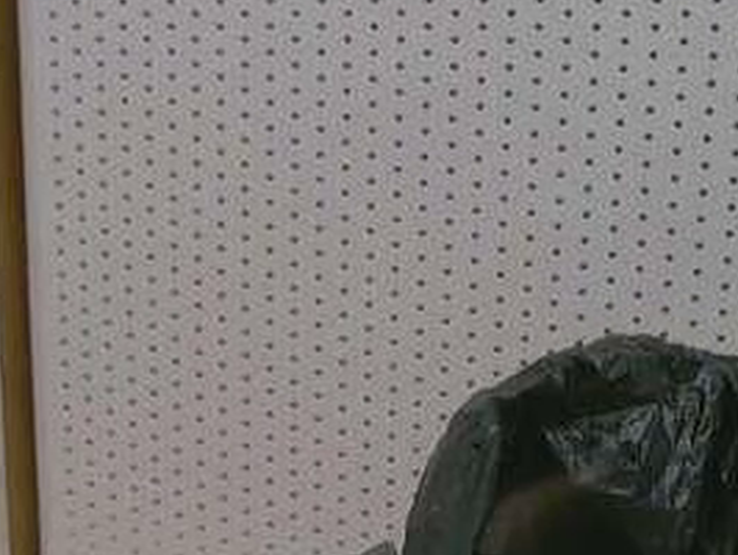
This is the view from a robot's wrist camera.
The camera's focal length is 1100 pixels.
(1) Where along the depth axis is the surface at (256, 392), counting from the camera in meters?
Solution: 0.741
(2) How far back from the lens is the surface at (170, 220) in meters?
Solution: 0.738
(3) Depth estimate for the surface at (656, 95), please. [meters]
Solution: 0.651
(4) Is the separation between the surface at (170, 276) and the camera under 1 m? Yes or no?
Solution: yes
(5) How far does the surface at (26, 531) lie from the point of view of this shot in meters?
Solution: 0.806
